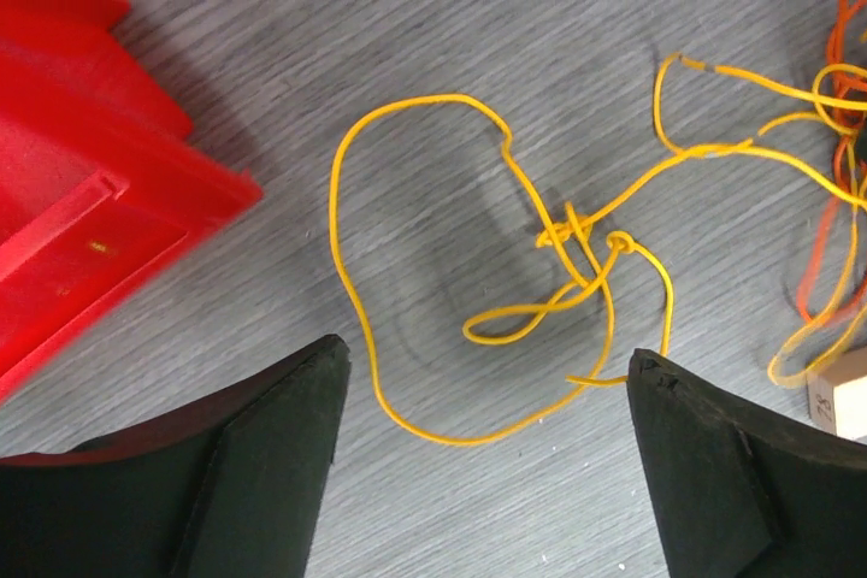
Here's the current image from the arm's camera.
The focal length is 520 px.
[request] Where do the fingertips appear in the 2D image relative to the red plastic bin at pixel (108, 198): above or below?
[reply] The fingertips appear below the red plastic bin at pixel (108, 198) in the 2D image.
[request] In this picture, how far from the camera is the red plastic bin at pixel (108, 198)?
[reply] Seen from the camera, the red plastic bin at pixel (108, 198) lies at a depth of 3.8 inches.
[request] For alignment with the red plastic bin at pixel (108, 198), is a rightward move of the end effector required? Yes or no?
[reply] No.
